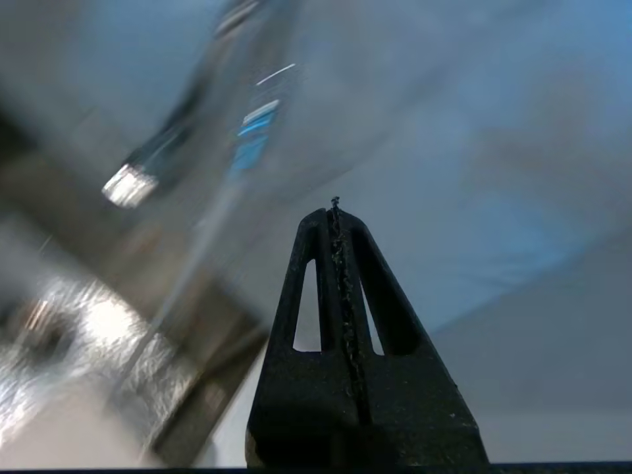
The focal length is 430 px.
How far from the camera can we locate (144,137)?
0.555 m

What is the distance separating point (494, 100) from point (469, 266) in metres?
0.191

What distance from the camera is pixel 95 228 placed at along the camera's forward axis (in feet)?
1.899

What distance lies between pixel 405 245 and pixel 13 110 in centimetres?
52.3

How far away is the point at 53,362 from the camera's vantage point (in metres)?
0.535

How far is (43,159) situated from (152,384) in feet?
1.122

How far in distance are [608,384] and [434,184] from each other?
0.809 feet

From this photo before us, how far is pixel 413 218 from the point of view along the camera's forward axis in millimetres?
509

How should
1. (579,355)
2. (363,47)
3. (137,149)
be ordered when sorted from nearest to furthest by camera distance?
(579,355) → (363,47) → (137,149)

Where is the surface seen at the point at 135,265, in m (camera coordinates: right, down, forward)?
(-0.256, 0.040, 0.587)

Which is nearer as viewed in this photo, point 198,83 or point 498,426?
point 498,426

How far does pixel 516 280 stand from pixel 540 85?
8.36 inches

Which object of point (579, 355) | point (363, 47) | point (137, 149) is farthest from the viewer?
point (137, 149)

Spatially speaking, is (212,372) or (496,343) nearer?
(496,343)

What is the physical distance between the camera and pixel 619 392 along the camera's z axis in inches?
11.91

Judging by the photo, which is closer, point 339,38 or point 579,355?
point 579,355

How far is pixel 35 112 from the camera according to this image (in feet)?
1.657

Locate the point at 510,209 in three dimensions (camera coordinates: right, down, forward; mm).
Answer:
(207, -30, 466)

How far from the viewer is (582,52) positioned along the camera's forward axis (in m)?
0.385

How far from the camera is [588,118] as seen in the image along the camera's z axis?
1.331 feet

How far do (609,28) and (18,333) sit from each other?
2.389 feet

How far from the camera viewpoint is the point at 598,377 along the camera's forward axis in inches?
12.76

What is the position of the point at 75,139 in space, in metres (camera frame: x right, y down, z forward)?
(-0.301, -0.121, 0.511)
